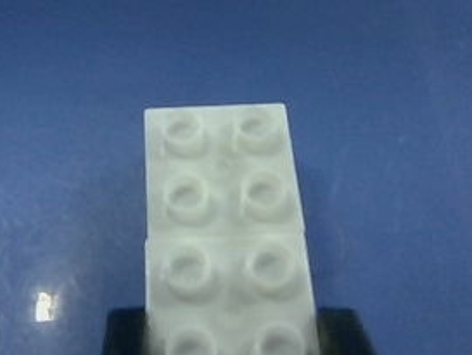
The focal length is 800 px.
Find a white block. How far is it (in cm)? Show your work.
Position in the image: (225, 245)
Opposite edges: (146, 269), (308, 263)
Apparent span = sqrt((308 - 146)^2 + (269 - 263)^2) = 162 px
Actual span ≈ 3.2 cm
Depth = focal length * actual span / apparent span = 800 * 3.2 / 162 = 15.8 cm
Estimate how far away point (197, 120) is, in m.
0.18
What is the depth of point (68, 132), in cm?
20.1
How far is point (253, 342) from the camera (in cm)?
14.8
